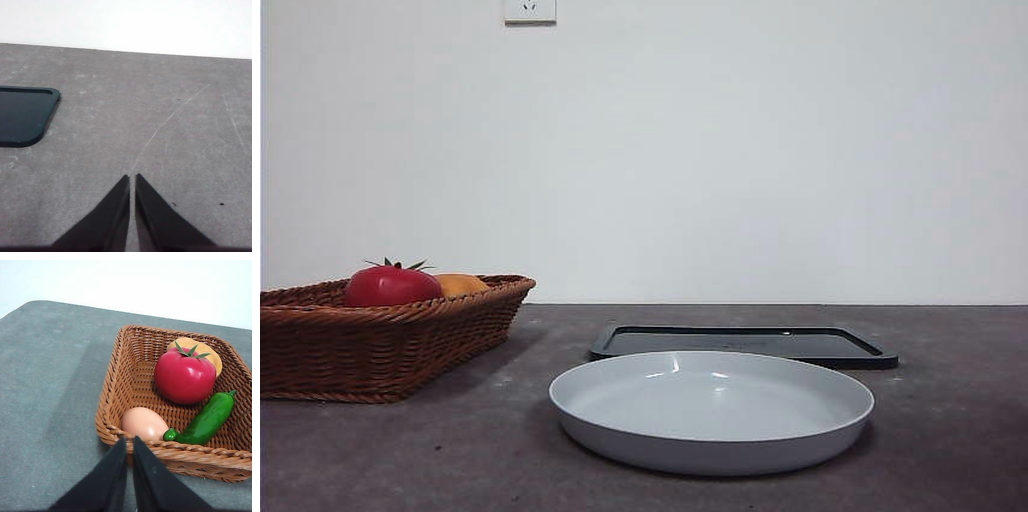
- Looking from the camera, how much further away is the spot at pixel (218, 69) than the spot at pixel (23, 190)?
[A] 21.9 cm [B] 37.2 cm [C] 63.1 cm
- B
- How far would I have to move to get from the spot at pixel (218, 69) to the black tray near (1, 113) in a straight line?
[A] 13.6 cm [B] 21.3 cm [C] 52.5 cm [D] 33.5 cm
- C
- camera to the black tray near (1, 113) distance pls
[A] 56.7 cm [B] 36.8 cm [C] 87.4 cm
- B
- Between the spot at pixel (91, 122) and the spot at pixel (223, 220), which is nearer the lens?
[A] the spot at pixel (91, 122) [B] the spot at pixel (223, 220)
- B
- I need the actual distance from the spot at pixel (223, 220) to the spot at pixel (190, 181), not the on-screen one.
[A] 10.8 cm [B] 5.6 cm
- B
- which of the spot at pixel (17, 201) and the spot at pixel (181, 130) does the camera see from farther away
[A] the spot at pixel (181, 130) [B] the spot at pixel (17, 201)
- A
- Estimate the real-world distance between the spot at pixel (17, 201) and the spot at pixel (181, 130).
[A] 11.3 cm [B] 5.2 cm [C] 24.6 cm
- C
